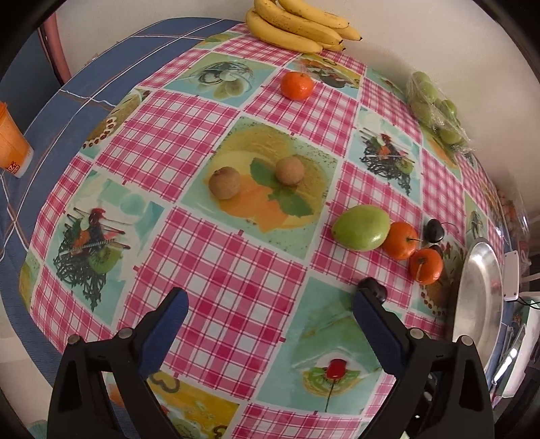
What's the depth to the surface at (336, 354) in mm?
roughly 148 millimetres
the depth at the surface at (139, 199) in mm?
roughly 155 millimetres
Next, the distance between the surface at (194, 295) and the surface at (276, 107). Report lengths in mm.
roughly 212 millimetres
